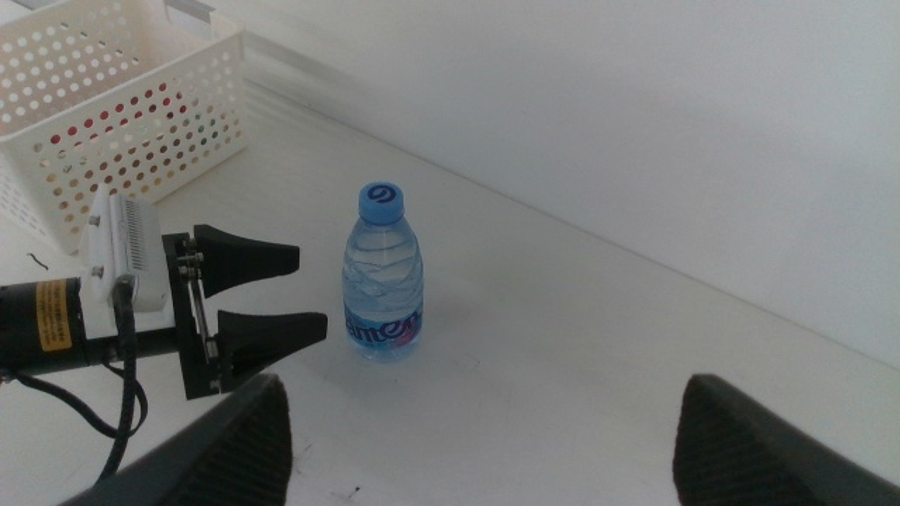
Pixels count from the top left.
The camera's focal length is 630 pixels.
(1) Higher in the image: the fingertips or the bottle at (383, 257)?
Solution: The bottle at (383, 257)
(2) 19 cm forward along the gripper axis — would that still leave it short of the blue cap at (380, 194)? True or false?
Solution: True
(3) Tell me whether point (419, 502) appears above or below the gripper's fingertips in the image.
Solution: Below
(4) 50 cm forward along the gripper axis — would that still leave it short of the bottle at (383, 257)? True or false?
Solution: False
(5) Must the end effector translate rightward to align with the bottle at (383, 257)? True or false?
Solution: False
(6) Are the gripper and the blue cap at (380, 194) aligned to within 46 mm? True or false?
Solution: False
